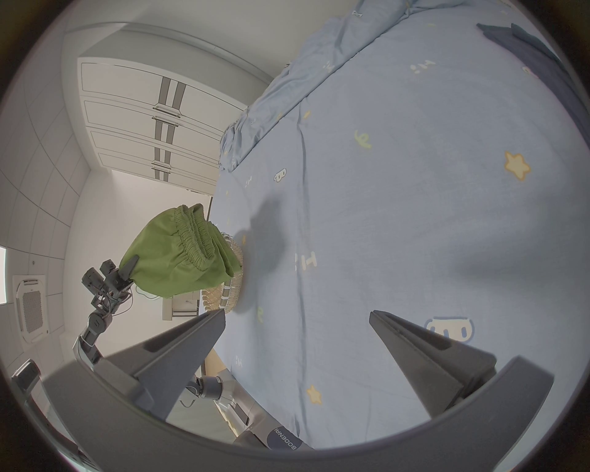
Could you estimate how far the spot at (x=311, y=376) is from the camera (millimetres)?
Estimated at 215 millimetres.
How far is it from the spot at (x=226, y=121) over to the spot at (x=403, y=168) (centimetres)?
Best guess: 134.6 centimetres.
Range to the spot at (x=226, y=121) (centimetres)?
I'd estimate 101.5 centimetres.
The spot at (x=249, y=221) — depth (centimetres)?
It's roughly 49.2 centimetres from the lens.
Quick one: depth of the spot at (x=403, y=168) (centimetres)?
The spot at (x=403, y=168) sits about 17.7 centimetres away.
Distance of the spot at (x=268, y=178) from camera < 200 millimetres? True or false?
false
